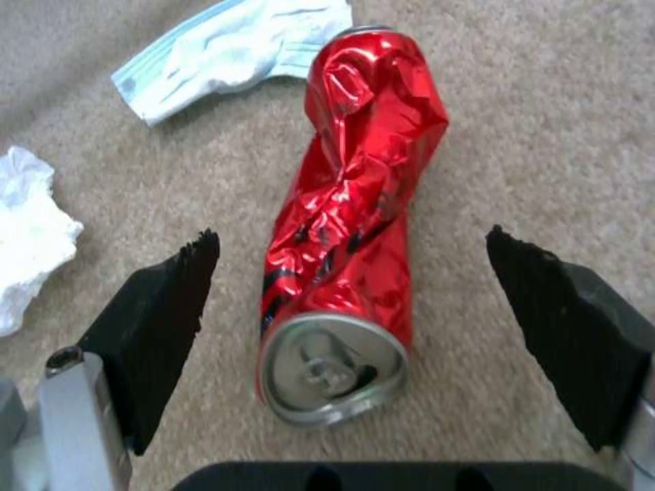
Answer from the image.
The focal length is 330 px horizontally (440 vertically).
The distance from the camera to the point at column 153, row 333 comes out to 82 mm.
The camera sees the crushed red can located at column 351, row 204 at a depth of 124 mm.
The point at column 634, row 231 is at a depth of 144 mm.
